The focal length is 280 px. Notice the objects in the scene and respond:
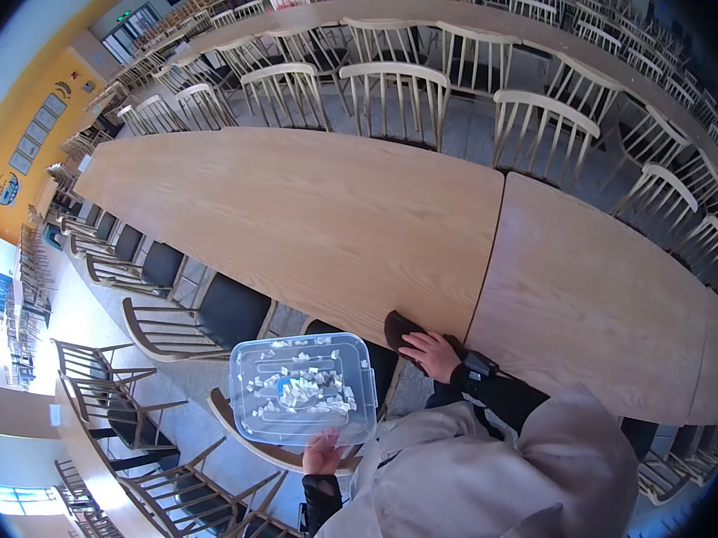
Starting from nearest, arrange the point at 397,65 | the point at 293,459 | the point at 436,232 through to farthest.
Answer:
the point at 293,459 → the point at 436,232 → the point at 397,65

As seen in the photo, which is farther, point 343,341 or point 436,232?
point 436,232

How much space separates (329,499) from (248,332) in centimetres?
82.2

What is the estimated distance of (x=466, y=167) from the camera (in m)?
0.798

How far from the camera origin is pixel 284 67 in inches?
41.18

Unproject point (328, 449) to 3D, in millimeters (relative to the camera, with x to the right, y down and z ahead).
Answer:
(-63, 400, 513)

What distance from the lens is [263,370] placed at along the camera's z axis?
1.978ft

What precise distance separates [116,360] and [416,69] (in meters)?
3.331

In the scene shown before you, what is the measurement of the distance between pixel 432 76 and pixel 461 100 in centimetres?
132.8

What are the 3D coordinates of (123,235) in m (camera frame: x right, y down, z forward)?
(-1.765, -0.256, 1.506)

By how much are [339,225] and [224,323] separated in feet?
2.412

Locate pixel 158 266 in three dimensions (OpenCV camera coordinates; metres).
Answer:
(-1.250, -0.021, 1.399)

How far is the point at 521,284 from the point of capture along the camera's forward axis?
2.117 ft

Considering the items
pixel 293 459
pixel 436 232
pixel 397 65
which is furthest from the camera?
pixel 397 65

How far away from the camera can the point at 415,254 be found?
725 millimetres

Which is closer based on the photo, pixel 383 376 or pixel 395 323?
pixel 395 323

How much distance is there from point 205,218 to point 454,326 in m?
0.939

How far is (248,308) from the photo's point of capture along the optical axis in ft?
3.601

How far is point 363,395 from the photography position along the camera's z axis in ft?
1.773

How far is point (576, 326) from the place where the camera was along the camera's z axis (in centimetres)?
58.7

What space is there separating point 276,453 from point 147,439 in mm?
1741

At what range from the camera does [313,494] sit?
1.313ft

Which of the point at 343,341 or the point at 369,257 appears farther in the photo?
the point at 369,257
